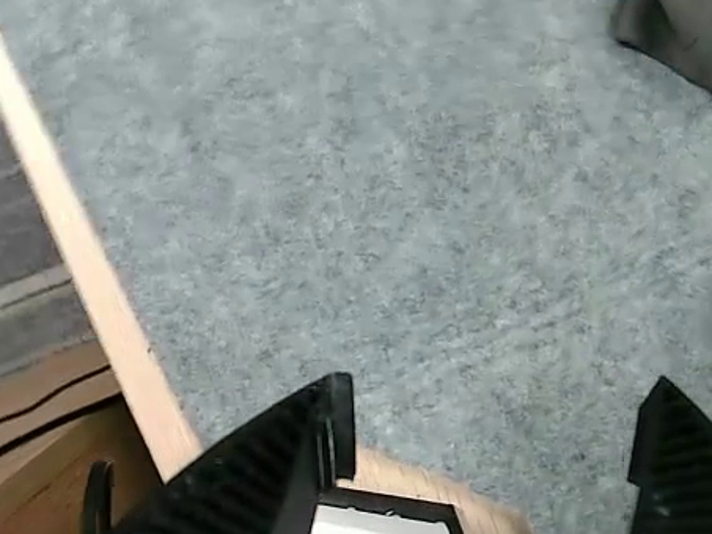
The depth at pixel x=428, y=222 is 9.1 inches.
Pixel x=181, y=519 sits 3.7 inches from the camera.
The real-world distance between pixel x=310, y=186 and pixel x=181, y=519 is approximately 6.0 inches.
The picture puts pixel x=415, y=129 at a depth of 9.0 inches.
Taking depth into account, pixel x=184, y=121 and pixel x=428, y=222 are 3.3 inches apart.
The picture puts pixel x=184, y=121 at a depth of 9.2 inches.
Seen from the camera, pixel x=216, y=159 lies at a depth of 9.2 inches.
Looking through the camera, pixel x=310, y=186 is about 9.2 inches away.
